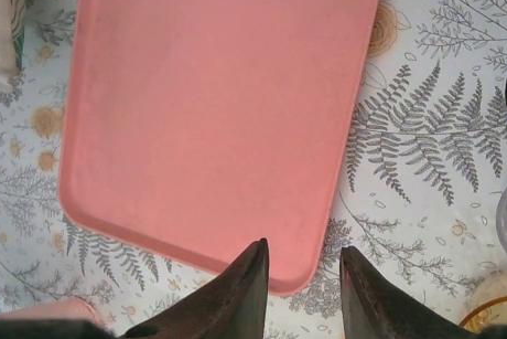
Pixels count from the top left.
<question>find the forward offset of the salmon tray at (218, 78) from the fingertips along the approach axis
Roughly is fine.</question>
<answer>Approximately 22 centimetres.</answer>
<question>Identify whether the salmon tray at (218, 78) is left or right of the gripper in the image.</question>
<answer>Left.</answer>
